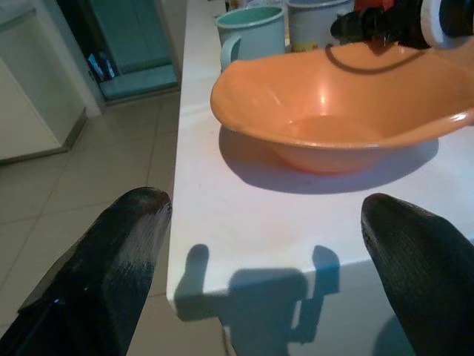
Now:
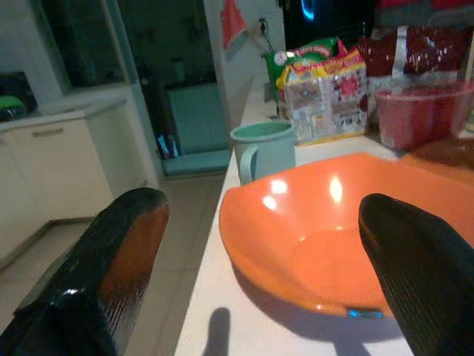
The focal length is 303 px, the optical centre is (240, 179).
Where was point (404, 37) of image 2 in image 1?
out of view
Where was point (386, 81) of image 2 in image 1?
out of view
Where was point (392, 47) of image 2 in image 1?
out of view
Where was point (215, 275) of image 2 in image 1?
[197, 179]
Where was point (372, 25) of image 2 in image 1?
out of view
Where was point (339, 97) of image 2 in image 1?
out of view
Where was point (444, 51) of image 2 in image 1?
out of view
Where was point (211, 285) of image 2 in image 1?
[195, 189]
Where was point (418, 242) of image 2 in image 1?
on the gripper
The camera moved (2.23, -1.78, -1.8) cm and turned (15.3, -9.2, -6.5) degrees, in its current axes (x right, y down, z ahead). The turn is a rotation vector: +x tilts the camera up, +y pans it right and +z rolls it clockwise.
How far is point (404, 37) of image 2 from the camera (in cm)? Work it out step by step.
Match in image 1: out of view, so can't triangulate
Depth by eye ≈ 47.0 cm
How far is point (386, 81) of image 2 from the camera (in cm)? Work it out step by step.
Match in image 1: out of view, so can't triangulate
Depth by eye ≈ 50.2 cm
